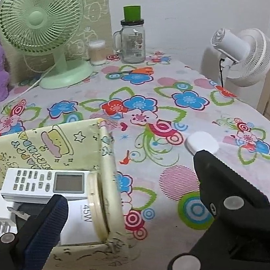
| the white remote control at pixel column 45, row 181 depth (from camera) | 23.3 cm |
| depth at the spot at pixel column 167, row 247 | 20.3 cm |
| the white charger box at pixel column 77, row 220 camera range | 19.7 cm |
